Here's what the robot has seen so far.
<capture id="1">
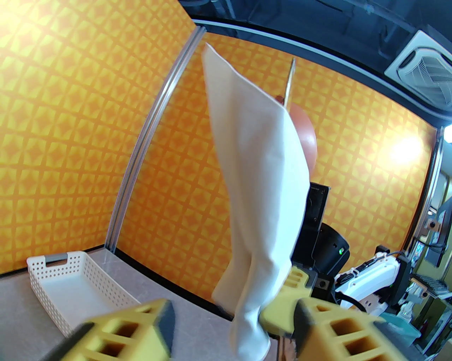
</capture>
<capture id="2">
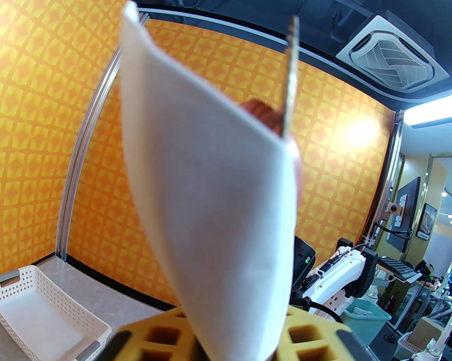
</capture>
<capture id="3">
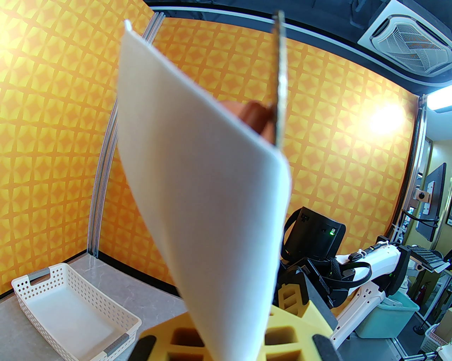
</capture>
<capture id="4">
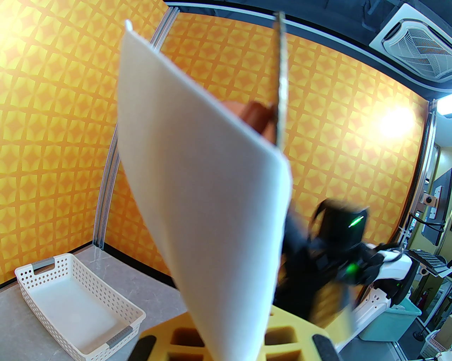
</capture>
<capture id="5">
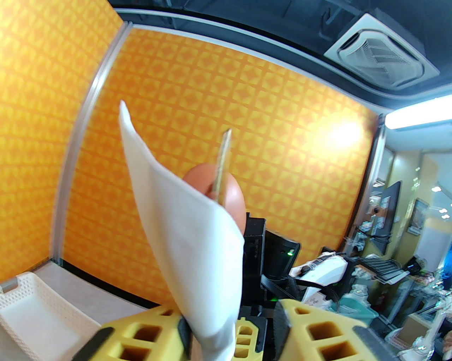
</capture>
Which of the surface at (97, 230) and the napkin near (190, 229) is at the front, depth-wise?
napkin near (190, 229)
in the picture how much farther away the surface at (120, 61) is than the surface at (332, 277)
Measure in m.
0.257
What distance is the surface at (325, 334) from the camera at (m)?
0.065
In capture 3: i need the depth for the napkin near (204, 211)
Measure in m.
0.044
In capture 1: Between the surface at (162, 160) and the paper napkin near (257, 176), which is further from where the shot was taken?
surface at (162, 160)
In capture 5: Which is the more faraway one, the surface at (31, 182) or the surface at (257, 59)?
surface at (257, 59)
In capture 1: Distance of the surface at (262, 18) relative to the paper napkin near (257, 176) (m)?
3.152
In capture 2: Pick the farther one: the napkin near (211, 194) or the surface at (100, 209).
surface at (100, 209)
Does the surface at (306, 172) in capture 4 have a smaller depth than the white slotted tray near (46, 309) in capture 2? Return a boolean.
false
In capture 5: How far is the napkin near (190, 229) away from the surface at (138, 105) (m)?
0.732
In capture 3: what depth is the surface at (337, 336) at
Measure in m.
0.399
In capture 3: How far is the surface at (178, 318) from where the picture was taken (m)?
0.069
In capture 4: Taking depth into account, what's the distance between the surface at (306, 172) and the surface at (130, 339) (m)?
0.657
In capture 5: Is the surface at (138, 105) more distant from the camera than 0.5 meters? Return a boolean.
true
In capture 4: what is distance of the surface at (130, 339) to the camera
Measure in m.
0.430
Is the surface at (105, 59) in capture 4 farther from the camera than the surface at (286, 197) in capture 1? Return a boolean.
true
